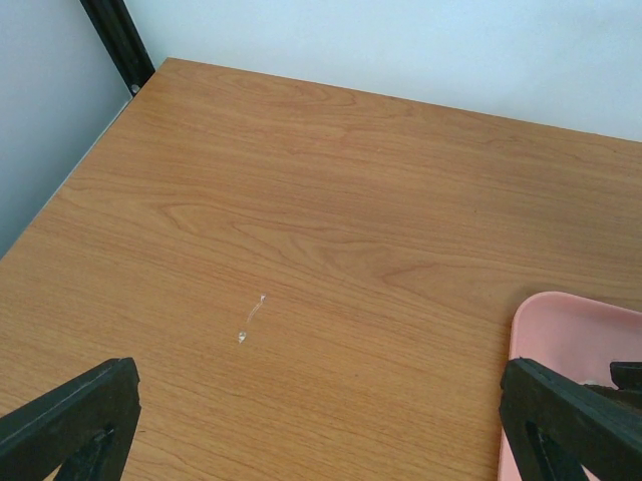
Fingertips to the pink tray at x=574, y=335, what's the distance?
257 millimetres.
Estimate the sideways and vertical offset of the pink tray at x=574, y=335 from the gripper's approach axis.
180 millimetres right, then 103 millimetres down.
